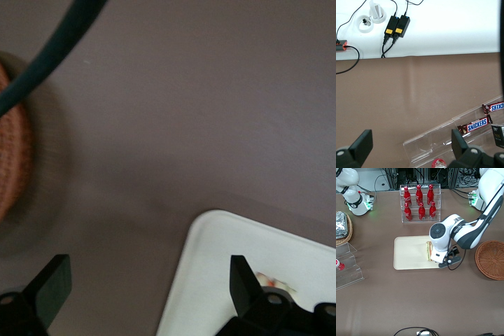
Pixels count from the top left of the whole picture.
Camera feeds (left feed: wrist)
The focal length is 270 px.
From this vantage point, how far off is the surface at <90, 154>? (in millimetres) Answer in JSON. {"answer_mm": 348}
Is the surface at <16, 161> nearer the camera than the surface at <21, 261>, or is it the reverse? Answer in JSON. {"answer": "surface at <16, 161>"}
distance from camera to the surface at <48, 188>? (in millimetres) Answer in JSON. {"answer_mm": 366}
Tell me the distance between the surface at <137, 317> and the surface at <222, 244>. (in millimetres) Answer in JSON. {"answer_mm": 150}
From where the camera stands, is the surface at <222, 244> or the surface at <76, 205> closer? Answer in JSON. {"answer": "surface at <222, 244>"}
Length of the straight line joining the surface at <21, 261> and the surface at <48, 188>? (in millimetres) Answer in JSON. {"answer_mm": 117}
